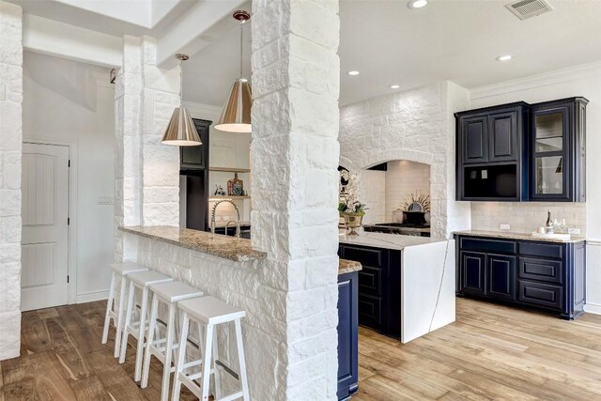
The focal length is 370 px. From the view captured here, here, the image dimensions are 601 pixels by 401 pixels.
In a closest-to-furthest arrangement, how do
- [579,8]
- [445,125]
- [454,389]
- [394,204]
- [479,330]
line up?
[454,389] → [579,8] → [479,330] → [445,125] → [394,204]

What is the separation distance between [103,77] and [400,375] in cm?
472

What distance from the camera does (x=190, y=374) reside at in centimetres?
267

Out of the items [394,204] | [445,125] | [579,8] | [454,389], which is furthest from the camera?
[394,204]

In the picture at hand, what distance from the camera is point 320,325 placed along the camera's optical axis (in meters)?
1.96

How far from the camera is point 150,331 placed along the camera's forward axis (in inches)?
103

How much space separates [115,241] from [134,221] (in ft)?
1.08

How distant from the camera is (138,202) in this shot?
3.55 meters

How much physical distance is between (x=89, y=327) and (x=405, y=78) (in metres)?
4.64

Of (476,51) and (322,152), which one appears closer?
(322,152)

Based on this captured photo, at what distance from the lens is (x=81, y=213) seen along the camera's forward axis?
467 cm

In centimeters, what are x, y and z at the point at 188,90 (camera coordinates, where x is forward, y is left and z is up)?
(532, 159, 156)

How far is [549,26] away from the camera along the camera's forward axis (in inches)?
133

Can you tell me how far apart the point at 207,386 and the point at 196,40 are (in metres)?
2.47

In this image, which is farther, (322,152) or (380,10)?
(380,10)

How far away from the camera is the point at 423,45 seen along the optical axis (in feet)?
12.6

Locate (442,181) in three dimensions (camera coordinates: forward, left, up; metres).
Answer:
(5.07, -1.93, 0.25)

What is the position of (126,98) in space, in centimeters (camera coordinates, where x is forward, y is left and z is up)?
(351, 163, 96)

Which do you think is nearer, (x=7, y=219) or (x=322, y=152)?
(x=322, y=152)

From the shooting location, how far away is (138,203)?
11.7ft

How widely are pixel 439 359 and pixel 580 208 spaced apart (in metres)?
2.89

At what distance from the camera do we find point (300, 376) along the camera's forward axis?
1864 millimetres

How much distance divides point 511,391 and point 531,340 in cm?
118
